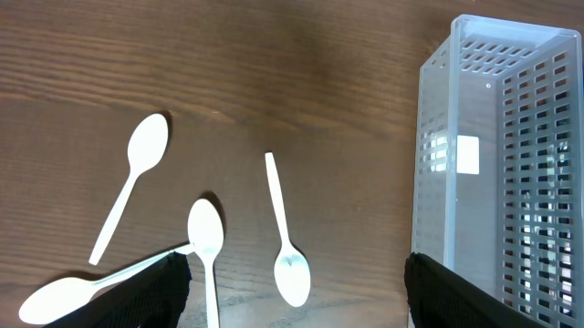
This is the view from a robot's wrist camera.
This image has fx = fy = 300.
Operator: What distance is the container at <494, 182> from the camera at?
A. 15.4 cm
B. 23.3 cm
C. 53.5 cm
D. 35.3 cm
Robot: D
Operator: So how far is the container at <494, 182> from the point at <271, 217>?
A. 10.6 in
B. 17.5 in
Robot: A
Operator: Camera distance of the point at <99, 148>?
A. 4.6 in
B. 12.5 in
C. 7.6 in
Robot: B
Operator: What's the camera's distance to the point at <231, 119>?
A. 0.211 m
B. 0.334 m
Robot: B
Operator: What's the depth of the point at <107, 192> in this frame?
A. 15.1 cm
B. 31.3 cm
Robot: B
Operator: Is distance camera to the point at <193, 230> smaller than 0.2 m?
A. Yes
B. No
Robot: B
